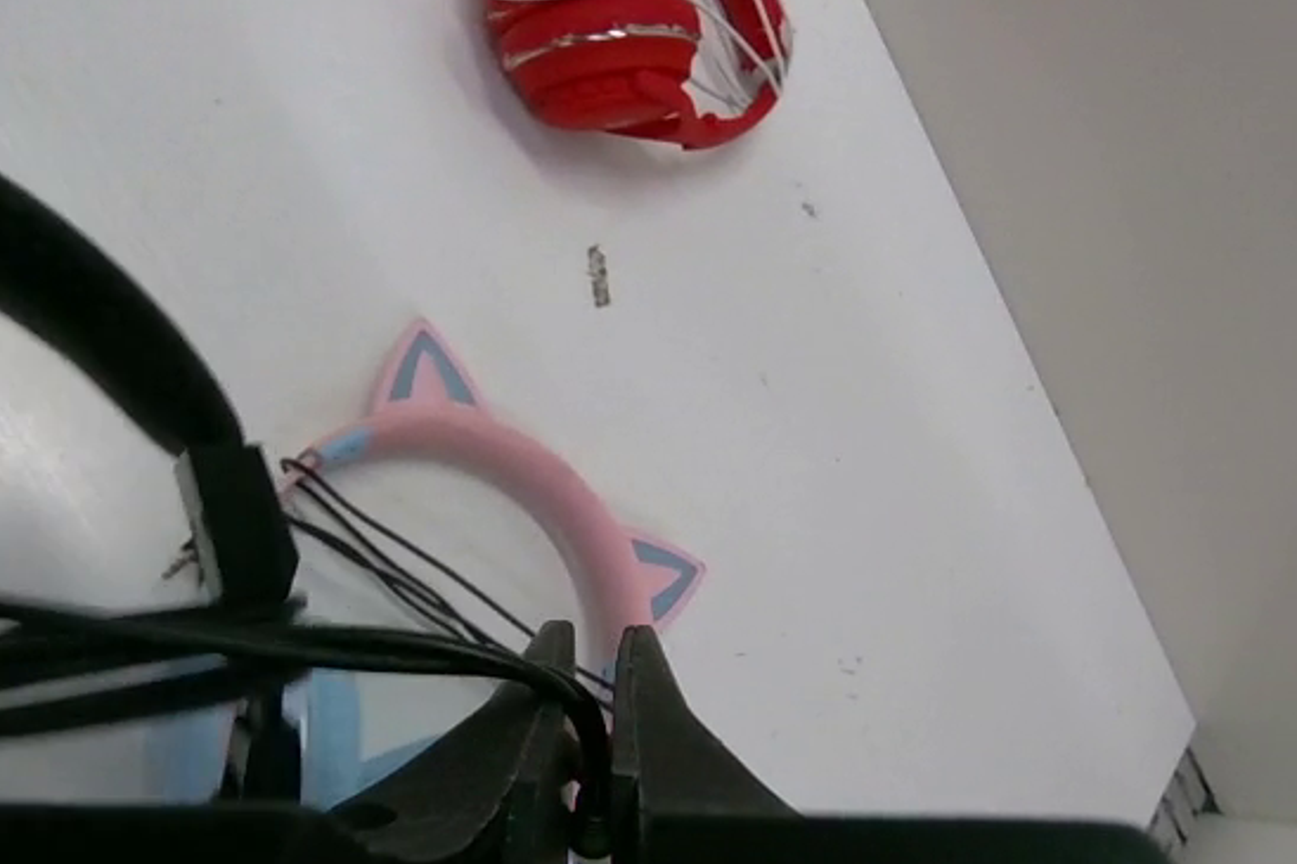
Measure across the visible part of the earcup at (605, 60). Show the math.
True span: about 8.4 cm
Edges: (502, 60), (692, 60)
Span in the image = 692 - 502 = 190 px
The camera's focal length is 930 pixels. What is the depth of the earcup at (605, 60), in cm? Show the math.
Distance from the camera = focal length * true span / span in the image = 930 * 8.4 / 190 = 41.1 cm
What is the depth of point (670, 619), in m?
0.418
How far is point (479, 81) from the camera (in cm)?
43.2
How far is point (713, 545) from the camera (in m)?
0.482
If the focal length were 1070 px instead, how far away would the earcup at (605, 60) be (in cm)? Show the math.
Distance from the camera = focal length * true span / span in the image = 1070 * 8.4 / 190 = 47.3 cm
